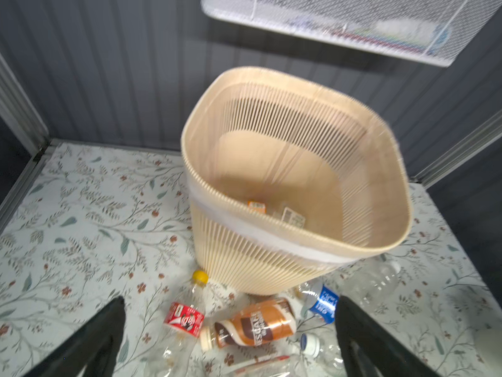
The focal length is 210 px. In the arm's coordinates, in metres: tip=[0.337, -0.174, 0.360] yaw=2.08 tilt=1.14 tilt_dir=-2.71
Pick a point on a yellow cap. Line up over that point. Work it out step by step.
Yellow cap: at (200, 275)
Going straight down, the gripper lands at: (194, 353)
Offset right in the picture ~ -0.001 m
Offset up in the picture ~ 0.106 m
Picture right, in the arm's axes = (cos(yaw), sin(yaw)) = (cos(2.08), sin(2.08)) = (-0.487, 0.873)
Picture up, in the arm's axes = (-sin(yaw), cos(yaw)) = (-0.873, -0.487)
Move = offset right * picture right + offset up * picture up = -0.001 * (-0.487, 0.873) + 0.106 * (-0.873, -0.487) = (-0.092, -0.052) m
Target = tip + move = (0.337, -0.174) + (-0.092, -0.052) = (0.245, -0.226) m
Length of the move = sqrt((-0.092)**2 + (-0.052)**2) = 0.106 m
Lined up before the move (within 0.02 m)? 0.106 >= 0.02, so no
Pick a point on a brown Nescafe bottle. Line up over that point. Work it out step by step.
Brown Nescafe bottle: at (265, 322)
Going straight down, the gripper lands at: (194, 353)
Offset right in the picture ~ 0.111 m
Offset up in the picture ~ 0.035 m
Picture right, in the arm's axes = (cos(yaw), sin(yaw)) = (cos(2.08), sin(2.08)) = (-0.487, 0.873)
Picture up, in the arm's axes = (-sin(yaw), cos(yaw)) = (-0.873, -0.487)
Move = offset right * picture right + offset up * picture up = 0.111 * (-0.487, 0.873) + 0.035 * (-0.873, -0.487) = (-0.085, 0.080) m
Target = tip + move = (0.337, -0.174) + (-0.085, 0.080) = (0.252, -0.094) m
Length of the move = sqrt((-0.085)**2 + 0.080**2) = 0.117 m
Lined up before the move (within 0.02 m)? 0.117 >= 0.02, so no
